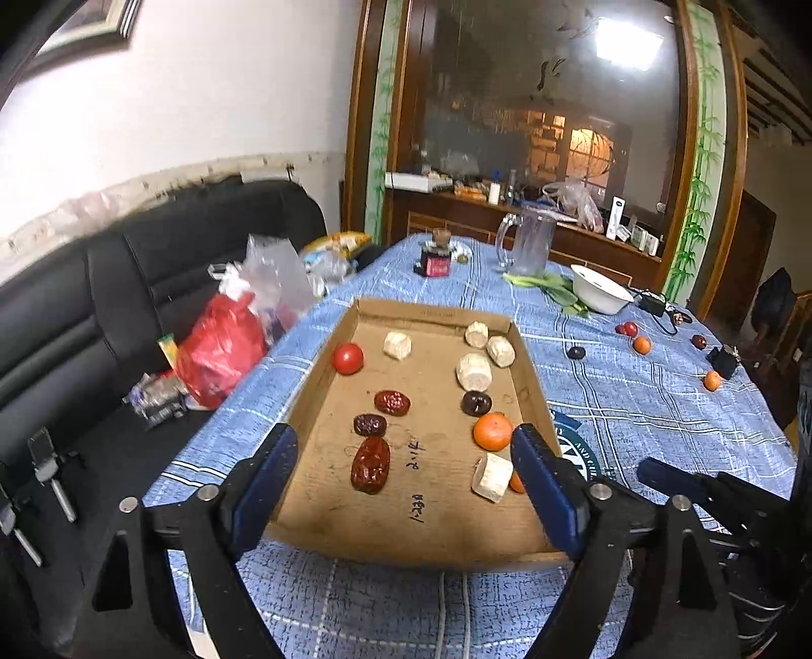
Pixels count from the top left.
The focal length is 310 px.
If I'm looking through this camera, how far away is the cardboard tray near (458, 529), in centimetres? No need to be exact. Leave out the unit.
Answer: 19
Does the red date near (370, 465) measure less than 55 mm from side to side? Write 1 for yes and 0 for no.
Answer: 1
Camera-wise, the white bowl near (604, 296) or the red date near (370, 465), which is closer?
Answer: red date
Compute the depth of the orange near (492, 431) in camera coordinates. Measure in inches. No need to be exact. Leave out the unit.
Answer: 10
